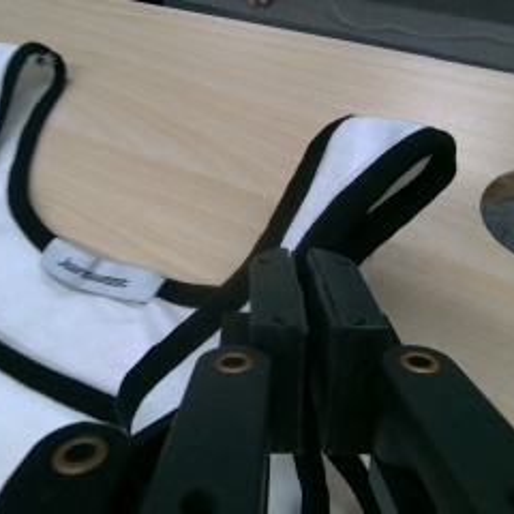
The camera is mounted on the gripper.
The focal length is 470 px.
[request] Determine the physical width of the label. [inches] Reply in plain English.
[reply] 0.6 inches or so.
